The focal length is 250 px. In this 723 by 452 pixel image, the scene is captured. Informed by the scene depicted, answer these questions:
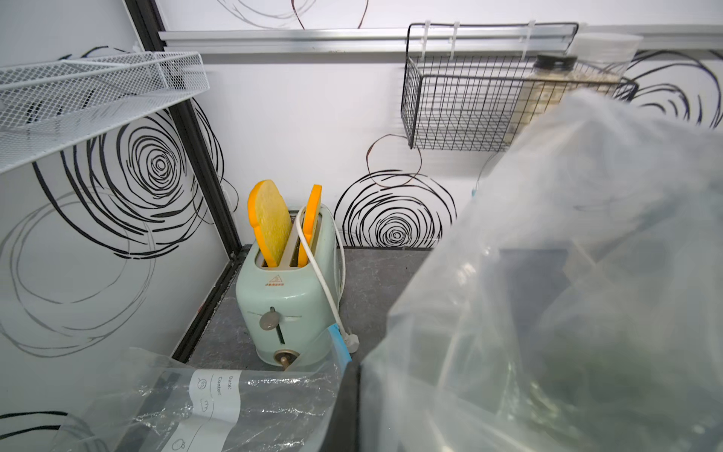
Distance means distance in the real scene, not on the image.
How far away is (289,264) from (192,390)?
173mm

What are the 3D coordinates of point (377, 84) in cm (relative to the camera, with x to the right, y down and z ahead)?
(3.3, -24.8, 46.4)

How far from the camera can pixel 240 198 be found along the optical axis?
613mm

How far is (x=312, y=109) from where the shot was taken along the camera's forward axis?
49.4cm

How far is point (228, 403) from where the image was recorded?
0.917ft

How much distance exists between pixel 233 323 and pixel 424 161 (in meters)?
0.495

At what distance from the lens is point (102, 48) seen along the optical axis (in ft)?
1.167

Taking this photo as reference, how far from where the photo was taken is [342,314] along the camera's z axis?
497 millimetres

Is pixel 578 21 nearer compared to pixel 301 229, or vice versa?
pixel 301 229

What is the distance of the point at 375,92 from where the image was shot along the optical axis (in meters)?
0.472

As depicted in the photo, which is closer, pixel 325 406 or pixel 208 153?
pixel 325 406

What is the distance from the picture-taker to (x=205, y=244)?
583 millimetres

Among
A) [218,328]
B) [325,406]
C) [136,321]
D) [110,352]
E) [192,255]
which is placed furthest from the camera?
[192,255]

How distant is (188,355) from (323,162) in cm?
43.0

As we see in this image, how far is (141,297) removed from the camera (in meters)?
0.421

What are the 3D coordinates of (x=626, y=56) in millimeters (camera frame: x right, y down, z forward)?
(299, -181, 283)

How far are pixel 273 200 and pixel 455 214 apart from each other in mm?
438
